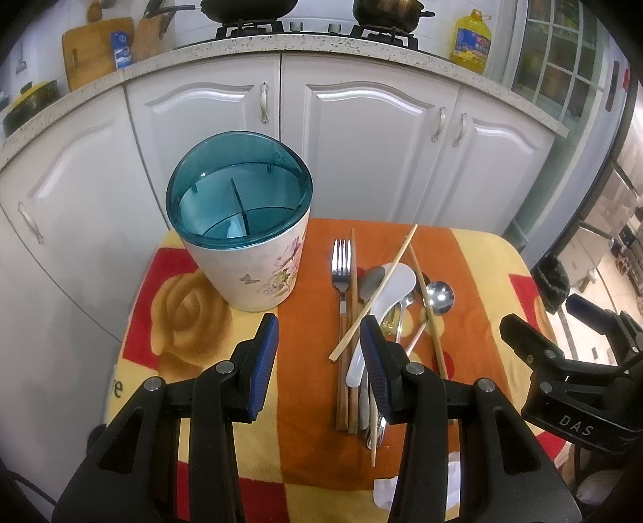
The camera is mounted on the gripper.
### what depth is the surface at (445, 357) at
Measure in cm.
22.6cm.

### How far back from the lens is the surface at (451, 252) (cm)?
32.6cm.

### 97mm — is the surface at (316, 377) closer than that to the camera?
No.

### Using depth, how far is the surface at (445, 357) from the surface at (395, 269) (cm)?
11.3cm.

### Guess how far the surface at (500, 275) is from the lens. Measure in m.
0.305m.

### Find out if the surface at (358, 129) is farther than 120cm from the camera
No.

